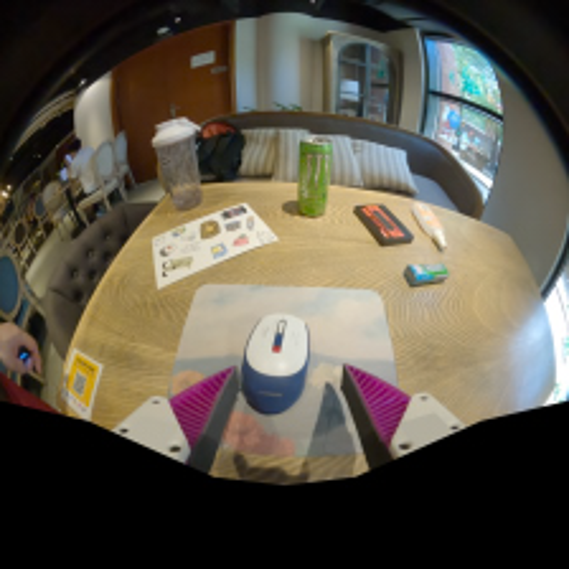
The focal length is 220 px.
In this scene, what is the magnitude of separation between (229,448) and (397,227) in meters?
0.439

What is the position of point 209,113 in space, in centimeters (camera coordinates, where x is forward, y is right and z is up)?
(209.9, -97.7, 221.6)

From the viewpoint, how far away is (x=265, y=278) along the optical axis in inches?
12.59

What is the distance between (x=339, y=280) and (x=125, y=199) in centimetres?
304.1

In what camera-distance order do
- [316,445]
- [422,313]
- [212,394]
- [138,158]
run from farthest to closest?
[138,158] → [422,313] → [316,445] → [212,394]

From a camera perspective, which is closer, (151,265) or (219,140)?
(151,265)

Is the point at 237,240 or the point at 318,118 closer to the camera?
the point at 237,240

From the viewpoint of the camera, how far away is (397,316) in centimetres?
27.3

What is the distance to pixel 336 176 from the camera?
3.261 ft

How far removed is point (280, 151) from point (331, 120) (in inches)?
17.99

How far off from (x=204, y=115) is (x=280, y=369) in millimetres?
3165

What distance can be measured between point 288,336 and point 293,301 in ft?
0.257

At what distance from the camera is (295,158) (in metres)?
1.007

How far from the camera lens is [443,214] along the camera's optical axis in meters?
0.464

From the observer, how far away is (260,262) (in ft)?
1.116

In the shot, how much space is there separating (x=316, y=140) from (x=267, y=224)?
181mm

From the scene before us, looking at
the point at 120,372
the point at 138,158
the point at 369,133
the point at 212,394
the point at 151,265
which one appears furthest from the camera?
the point at 138,158

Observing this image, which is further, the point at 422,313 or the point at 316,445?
the point at 422,313

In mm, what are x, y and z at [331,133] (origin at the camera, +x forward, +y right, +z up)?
(1140, 293, 946)

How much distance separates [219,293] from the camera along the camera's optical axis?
0.989 ft

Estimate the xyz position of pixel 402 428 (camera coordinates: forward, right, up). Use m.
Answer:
(0.068, 0.050, -0.061)

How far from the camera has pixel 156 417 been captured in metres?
0.076

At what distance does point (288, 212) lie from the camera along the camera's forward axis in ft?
1.424
